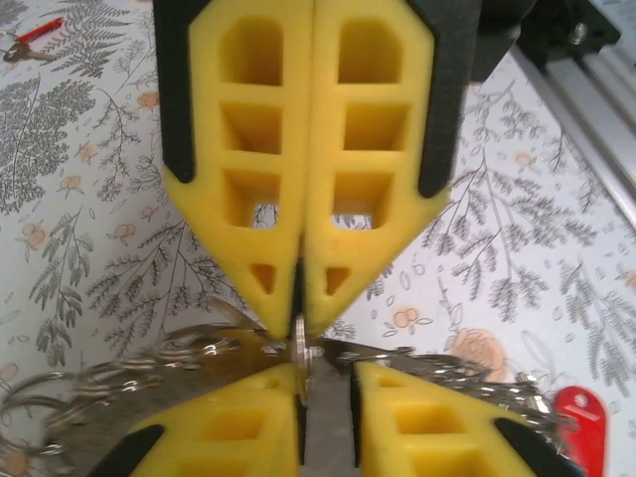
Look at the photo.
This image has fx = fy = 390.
hmm, the red key at (574, 401)... left of my hand or right? Answer: right
In the image, to point at the red key at (574, 401), up or down for the end effector? Answer: down
Along the direction of approach, how far does the red key at (574, 401) lie ahead of the tips? Answer: 2.4 in
